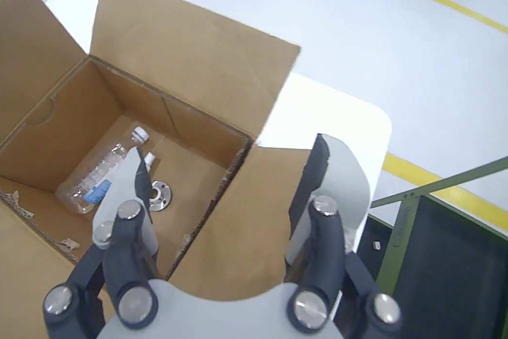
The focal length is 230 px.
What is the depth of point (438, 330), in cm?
49.4
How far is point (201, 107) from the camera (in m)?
0.316
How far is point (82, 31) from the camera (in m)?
0.589
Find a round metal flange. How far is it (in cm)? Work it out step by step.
Pixel: (160, 197)
Opposite edges: (159, 210), (162, 181)
Size in pixels = √((162 - 159)² + (210 - 181)²) = 29 px
Actual size ≈ 5.2 cm
Distance from the camera = focal length · actual size / size in pixels = 230 · 5.2 / 29 = 41.2 cm
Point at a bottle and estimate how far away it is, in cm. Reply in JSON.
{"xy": [83, 190], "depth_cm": 39.4}
